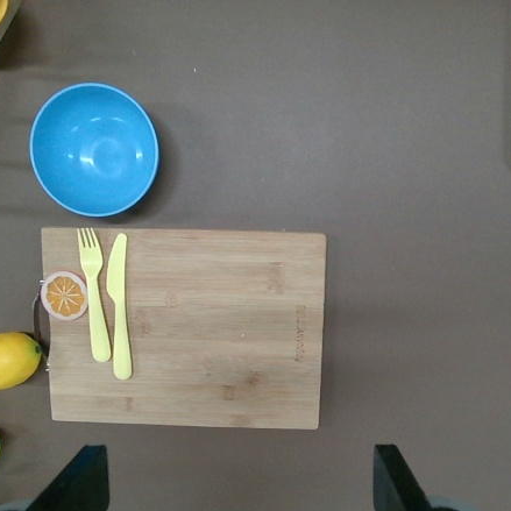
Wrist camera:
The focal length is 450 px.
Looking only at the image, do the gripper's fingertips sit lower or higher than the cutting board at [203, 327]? lower
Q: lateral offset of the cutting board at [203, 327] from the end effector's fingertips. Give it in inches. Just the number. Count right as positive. -2.7
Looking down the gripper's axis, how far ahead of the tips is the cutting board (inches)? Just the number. 14.4
